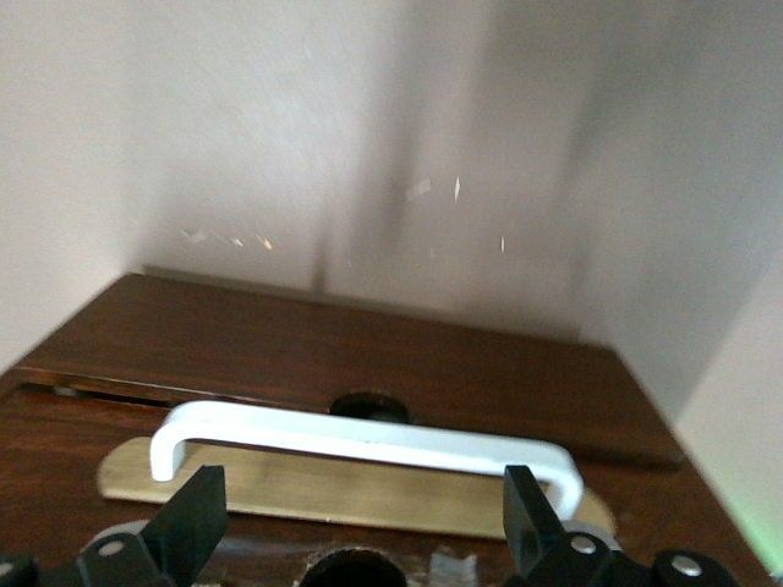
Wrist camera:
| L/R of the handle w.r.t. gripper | Left. |
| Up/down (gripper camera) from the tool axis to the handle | Up. |
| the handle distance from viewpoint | 0.172 m. |
